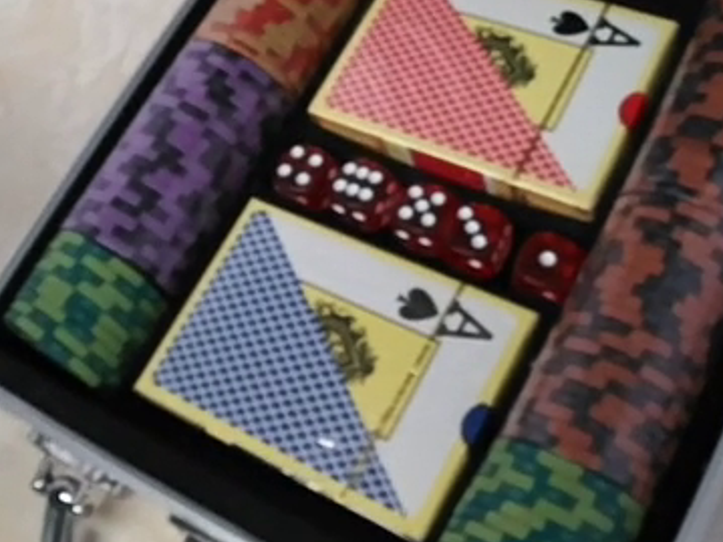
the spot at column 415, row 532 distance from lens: 241mm
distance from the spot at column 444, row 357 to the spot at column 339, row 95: 89mm
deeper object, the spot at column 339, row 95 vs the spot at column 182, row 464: the spot at column 339, row 95
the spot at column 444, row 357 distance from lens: 258mm
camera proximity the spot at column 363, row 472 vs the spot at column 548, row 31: the spot at column 363, row 472
